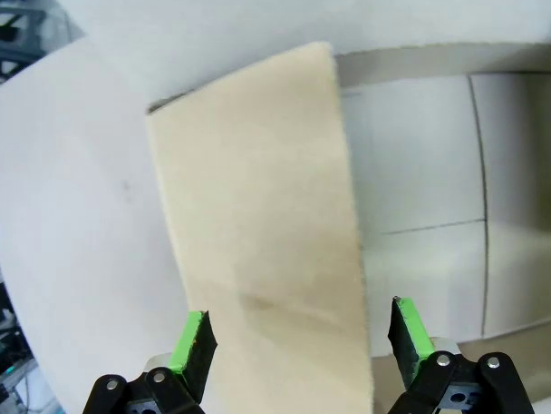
Please give distance of pixel 251,311 from pixel 229,129. Measure in m. Digits only.
Answer:
0.088
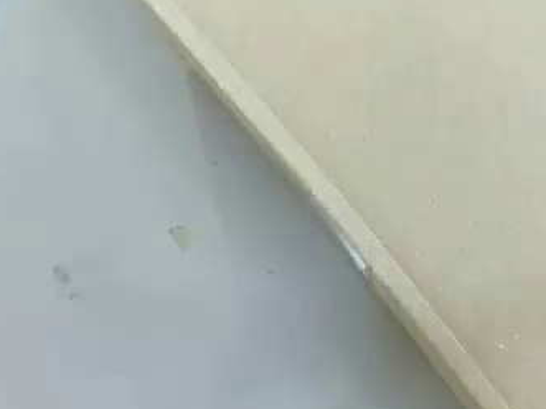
Please give distance of pixel 30,137 from pixel 368,75. Measure in m. Digits only.
Answer:
0.207
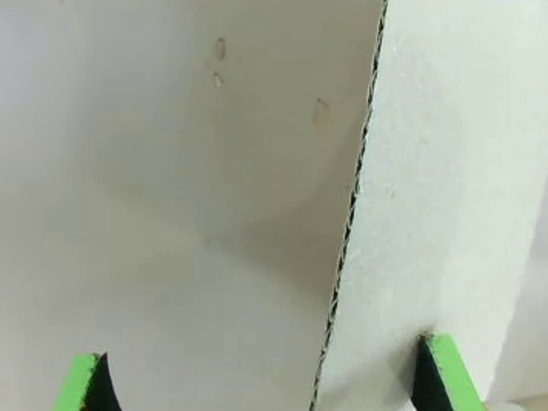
Please give distance of pixel 387,193 from pixel 541,285. Measure in m. Digits only.
Answer:
0.274
